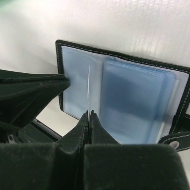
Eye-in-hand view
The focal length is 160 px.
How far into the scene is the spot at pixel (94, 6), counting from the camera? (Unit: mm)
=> ~144 millimetres
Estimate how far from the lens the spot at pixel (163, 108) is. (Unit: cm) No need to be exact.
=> ~14 centimetres
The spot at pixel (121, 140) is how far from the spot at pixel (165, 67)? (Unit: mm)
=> ~100 millimetres
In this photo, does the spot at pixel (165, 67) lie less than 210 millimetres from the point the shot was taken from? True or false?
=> true
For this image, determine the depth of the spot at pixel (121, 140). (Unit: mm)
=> ~185 millimetres
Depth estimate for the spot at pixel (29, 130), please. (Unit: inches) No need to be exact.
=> ~14 inches
